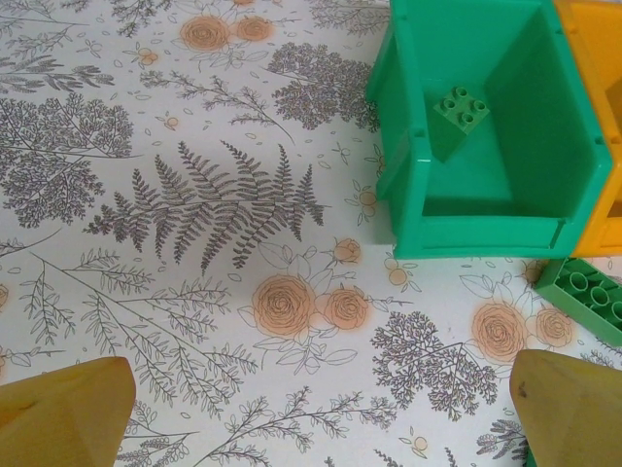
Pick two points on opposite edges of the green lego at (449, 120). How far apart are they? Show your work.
Physical size ≈ 3.1 cm
Edge pixels: (433, 106), (466, 135)
Size in pixels = √((466 - 433)² + (135 - 106)²) = 44 px
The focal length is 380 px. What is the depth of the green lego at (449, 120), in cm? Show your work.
Depth = focal length × physical size / size in pixels = 380 × 3.1 / 44 = 26.8 cm
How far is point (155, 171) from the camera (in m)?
0.267
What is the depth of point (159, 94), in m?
0.291
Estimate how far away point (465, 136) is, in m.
0.265
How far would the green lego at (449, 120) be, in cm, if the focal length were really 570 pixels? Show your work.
Depth = focal length × physical size / size in pixels = 570 × 3.1 / 44 = 40.2 cm
